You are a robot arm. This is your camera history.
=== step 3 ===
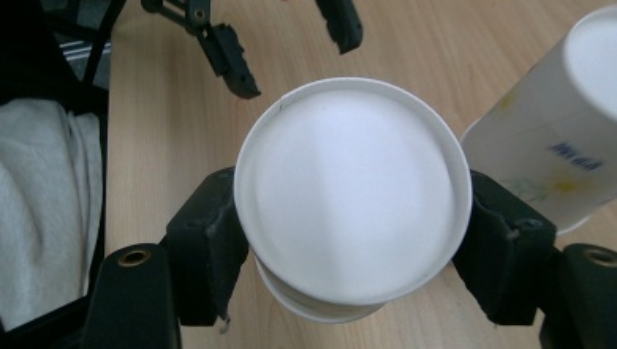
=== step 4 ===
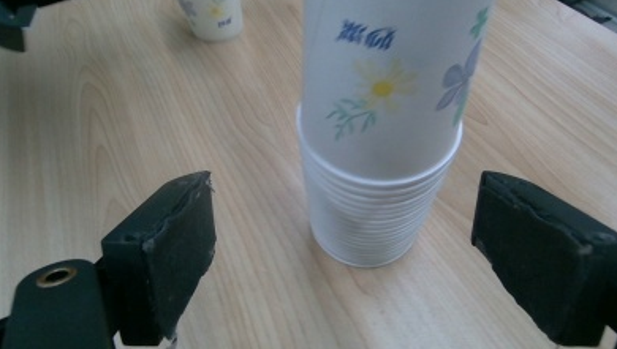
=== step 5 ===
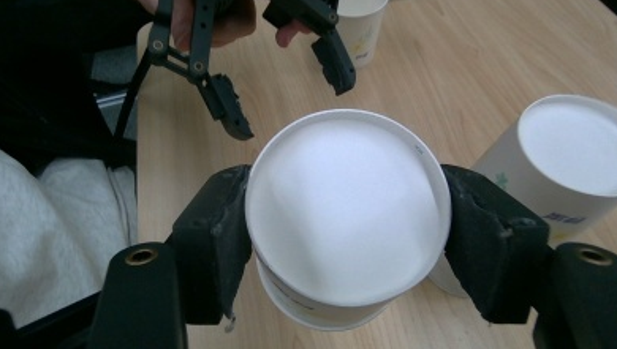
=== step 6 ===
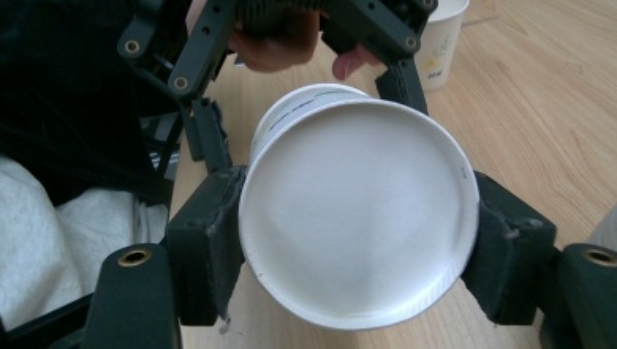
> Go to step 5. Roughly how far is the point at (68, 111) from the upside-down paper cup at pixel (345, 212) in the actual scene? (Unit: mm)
Roughly 453 mm
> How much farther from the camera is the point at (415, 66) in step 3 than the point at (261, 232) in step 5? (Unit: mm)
243 mm
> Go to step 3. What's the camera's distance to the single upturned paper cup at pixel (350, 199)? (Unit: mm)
Roughly 82 mm
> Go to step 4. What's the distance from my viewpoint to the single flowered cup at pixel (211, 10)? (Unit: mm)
Roughly 323 mm
